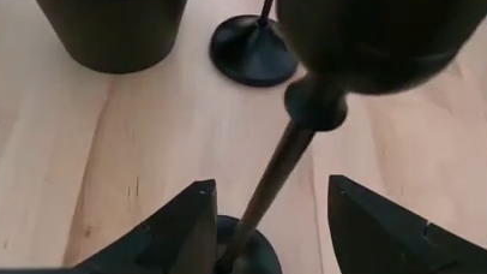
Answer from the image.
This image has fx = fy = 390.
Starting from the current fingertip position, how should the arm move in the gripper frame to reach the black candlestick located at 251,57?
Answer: 2 millimetres left / 6 millimetres up / 190 millimetres forward
